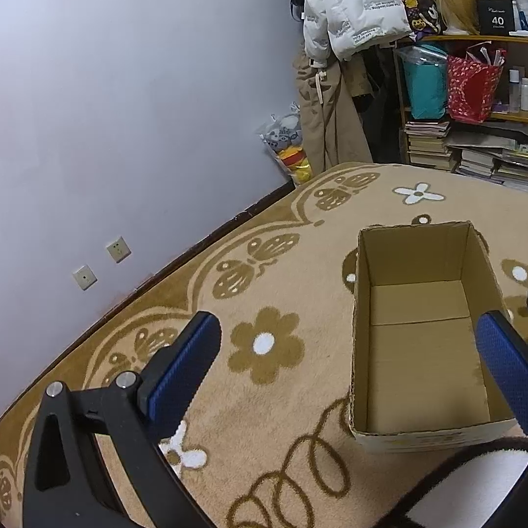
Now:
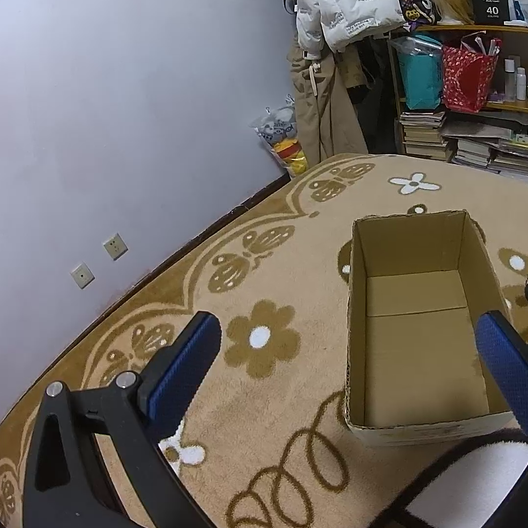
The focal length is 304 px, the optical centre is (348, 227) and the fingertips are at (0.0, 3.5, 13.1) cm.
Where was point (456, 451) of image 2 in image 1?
[456, 458]
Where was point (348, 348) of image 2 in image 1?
[353, 355]
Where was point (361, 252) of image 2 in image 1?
[366, 260]
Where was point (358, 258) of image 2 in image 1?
[363, 267]
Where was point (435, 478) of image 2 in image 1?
[436, 485]
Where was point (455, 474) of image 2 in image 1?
[455, 481]
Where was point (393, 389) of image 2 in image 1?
[395, 396]
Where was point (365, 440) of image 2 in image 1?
[367, 446]
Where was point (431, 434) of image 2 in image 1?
[432, 441]
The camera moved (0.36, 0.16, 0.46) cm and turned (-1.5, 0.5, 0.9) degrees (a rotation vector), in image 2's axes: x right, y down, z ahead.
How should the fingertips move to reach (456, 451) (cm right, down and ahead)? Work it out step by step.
In image 1: (456, 458)
Lens distortion: too large to triangulate
Estimated depth ≈ 23.3 cm
Right of the camera ≈ 11.0 cm
Down from the camera ≈ 23.0 cm
From the fingertips = (right, down, depth) - fingertips = (11.0, 23.0, 23.3) - (0.0, 3.5, 13.1) = (11.0, 19.5, 10.2) cm
Would closing now pinch that exact spot? no
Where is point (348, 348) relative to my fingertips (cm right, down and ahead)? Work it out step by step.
In image 1: (353, 355)
Lens distortion: small
With the camera's turn undone = (353, 355) rotated by (1.5, -0.5, -0.9) degrees = (352, 346)
Shift in x = 352 - 348 = 4 px, too small to triangulate
Estimated depth ≈ 24.1 cm
Right of the camera ≈ 0.0 cm
Down from the camera ≈ 10.2 cm
From the fingertips = (right, down, depth) - fingertips = (0.0, 10.2, 24.1) - (0.0, 3.5, 13.1) = (0.0, 6.7, 11.0) cm
Would closing now pinch that exact spot? no
